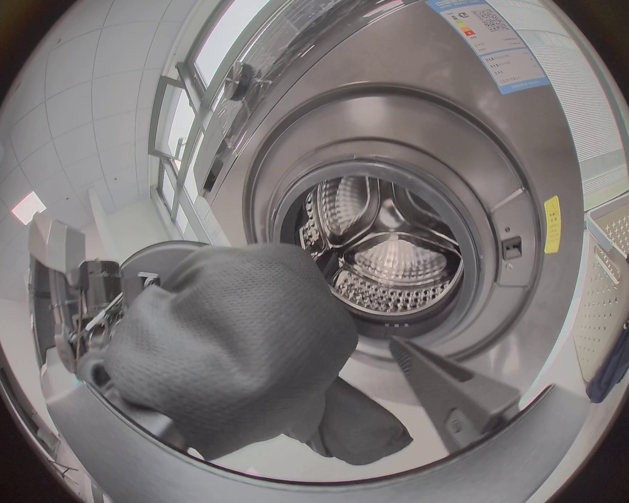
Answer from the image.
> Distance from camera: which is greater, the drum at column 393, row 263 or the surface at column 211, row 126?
drum at column 393, row 263
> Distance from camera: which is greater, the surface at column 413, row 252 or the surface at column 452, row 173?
surface at column 413, row 252
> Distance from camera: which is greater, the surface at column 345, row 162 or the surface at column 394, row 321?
surface at column 394, row 321
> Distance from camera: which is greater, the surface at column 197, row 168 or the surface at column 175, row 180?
surface at column 175, row 180
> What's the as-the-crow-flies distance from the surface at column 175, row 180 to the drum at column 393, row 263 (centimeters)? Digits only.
316.3
